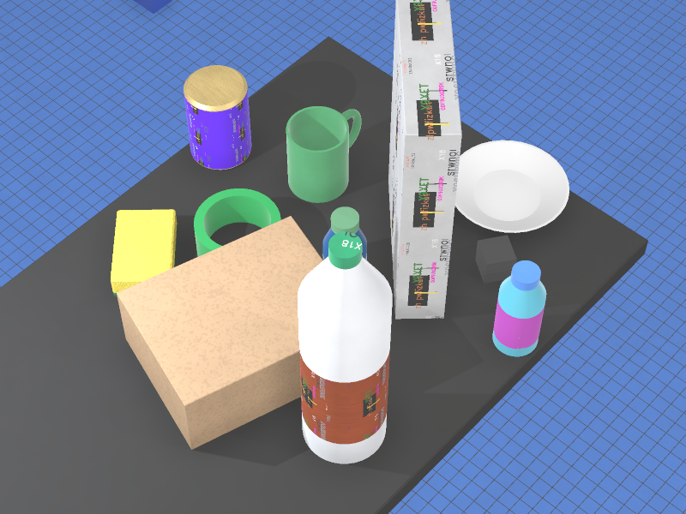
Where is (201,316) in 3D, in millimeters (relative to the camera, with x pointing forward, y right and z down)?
(1517, -146, 62)

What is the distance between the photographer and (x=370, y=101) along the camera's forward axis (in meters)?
1.83

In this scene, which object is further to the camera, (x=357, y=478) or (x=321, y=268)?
(x=357, y=478)

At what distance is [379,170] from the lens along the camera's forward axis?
175.6 cm

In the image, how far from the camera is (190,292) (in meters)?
1.54

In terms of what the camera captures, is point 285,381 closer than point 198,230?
Yes

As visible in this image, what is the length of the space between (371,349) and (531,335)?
0.27 metres

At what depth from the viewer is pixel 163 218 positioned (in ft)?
5.48

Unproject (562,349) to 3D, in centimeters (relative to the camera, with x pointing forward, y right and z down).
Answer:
(272.6, 41.0, 17.2)

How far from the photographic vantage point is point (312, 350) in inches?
53.81

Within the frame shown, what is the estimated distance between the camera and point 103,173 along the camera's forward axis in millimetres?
2988

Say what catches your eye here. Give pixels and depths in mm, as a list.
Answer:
- can (218, 116): 1678 mm
- sponge (142, 246): 1646 mm

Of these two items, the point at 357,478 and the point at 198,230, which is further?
the point at 198,230

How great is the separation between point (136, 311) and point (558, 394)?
131.0 centimetres

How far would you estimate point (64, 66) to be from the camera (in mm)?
3175

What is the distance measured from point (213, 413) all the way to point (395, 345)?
0.751 feet

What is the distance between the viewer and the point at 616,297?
2.80 meters

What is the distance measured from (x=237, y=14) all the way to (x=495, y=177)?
164.8 cm
